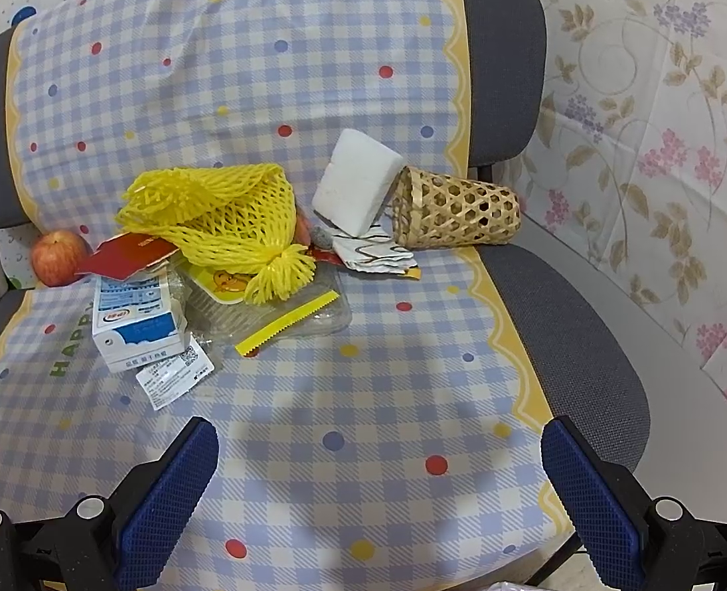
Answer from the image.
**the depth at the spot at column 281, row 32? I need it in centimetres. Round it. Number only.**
37

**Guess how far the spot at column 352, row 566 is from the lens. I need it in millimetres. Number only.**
220

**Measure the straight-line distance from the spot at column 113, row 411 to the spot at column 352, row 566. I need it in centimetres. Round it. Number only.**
21

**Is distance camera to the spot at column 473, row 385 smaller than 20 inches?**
yes

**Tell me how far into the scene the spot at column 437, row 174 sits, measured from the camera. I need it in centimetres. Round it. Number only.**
43

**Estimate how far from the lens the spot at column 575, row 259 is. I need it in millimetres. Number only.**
561

